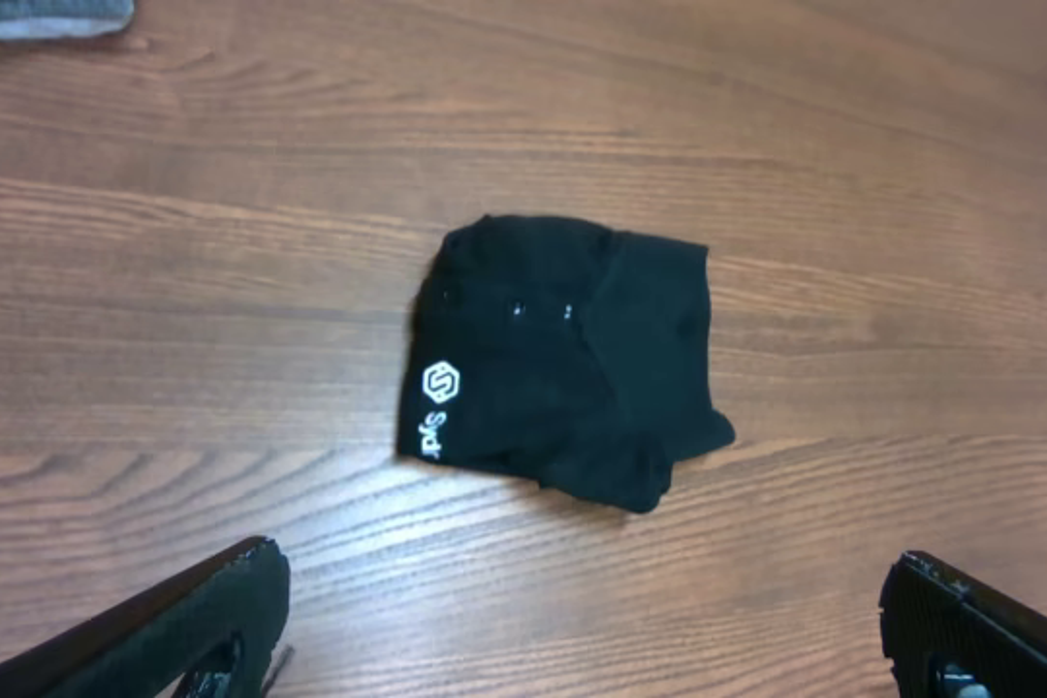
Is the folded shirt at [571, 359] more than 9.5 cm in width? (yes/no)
yes
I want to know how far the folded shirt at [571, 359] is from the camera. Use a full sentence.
Looking through the camera, the folded shirt at [571, 359] is about 15.9 in away.
